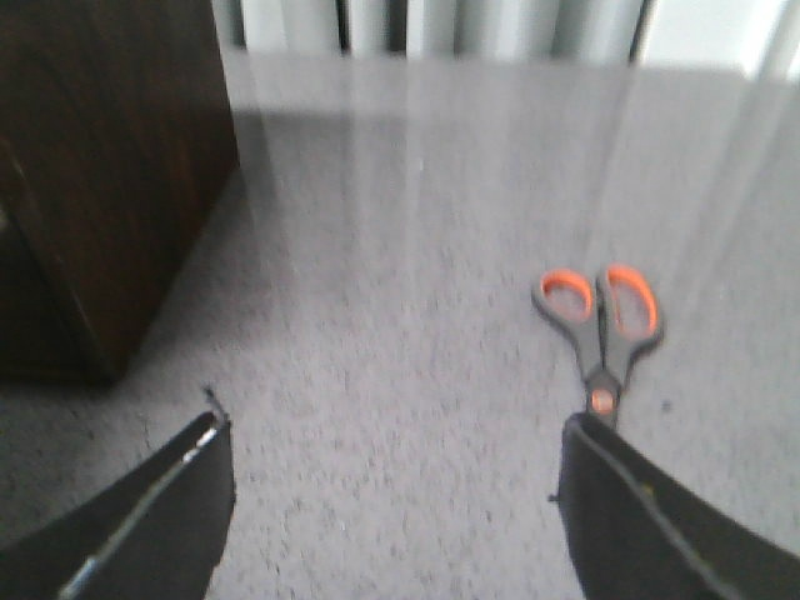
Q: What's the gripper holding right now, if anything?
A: Nothing, the jaws look empty.
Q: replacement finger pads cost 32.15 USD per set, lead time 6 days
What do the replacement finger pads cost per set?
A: 32.15 USD
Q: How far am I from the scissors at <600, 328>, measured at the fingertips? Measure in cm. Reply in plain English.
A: From the fingertips, the distance to the scissors at <600, 328> comes to 27.9 cm.
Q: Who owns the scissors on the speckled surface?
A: Can't tell from the photo.
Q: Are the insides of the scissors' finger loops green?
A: No, the insides of the loops are orange.
